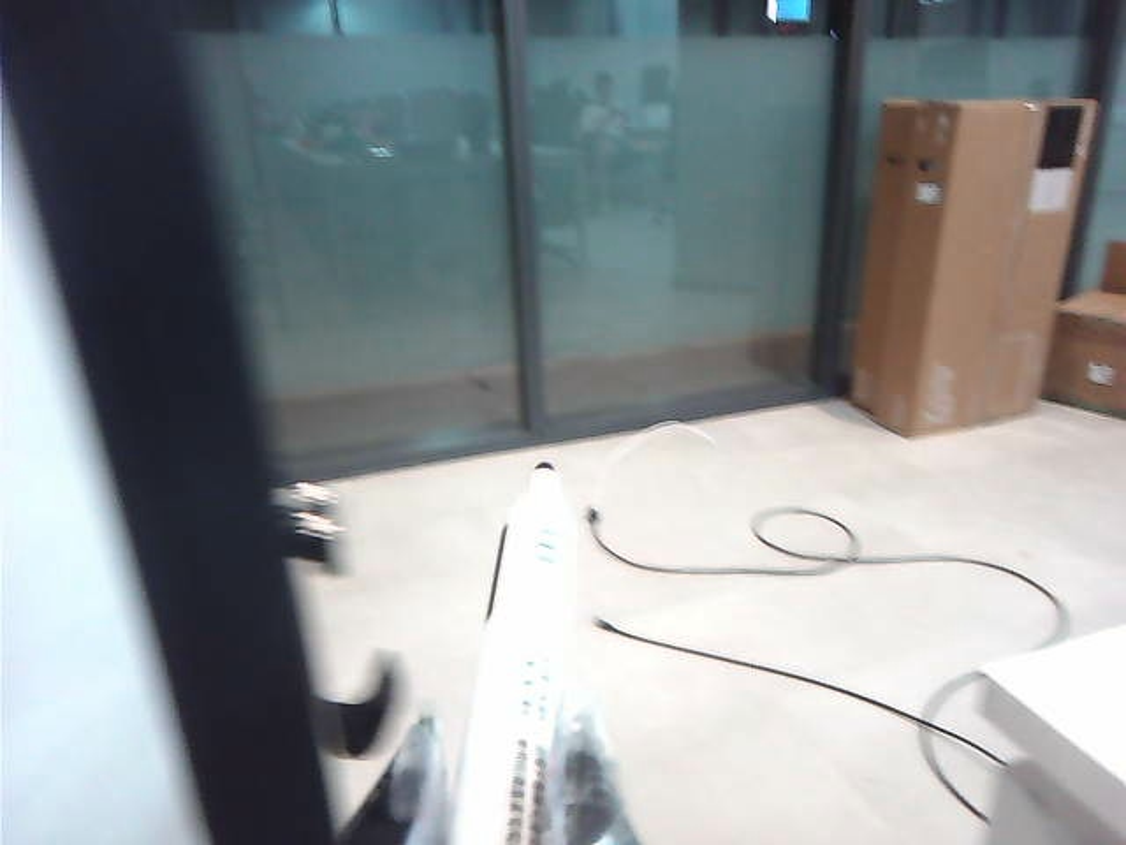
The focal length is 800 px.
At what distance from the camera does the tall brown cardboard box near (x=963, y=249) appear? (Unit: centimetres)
237.0 centimetres
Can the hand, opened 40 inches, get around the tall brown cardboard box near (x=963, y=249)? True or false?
True
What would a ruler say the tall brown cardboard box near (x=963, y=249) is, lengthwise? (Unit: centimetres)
99.6 centimetres
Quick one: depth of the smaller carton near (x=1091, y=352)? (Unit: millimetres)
2684 millimetres
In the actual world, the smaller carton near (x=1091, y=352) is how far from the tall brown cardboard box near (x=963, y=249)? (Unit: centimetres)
71.8 centimetres
